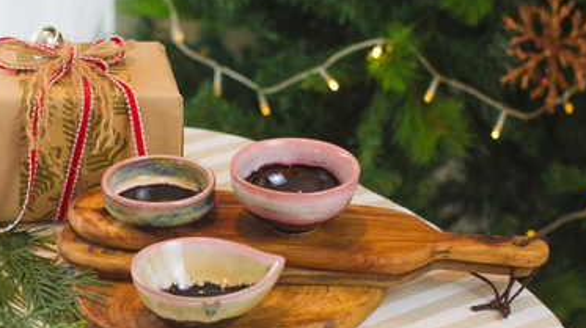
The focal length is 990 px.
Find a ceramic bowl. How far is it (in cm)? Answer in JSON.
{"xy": [200, 272], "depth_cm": 69.6}
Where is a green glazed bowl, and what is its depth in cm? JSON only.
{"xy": [157, 178], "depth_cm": 77.5}
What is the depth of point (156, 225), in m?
0.73
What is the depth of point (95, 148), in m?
0.79
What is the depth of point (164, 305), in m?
0.65
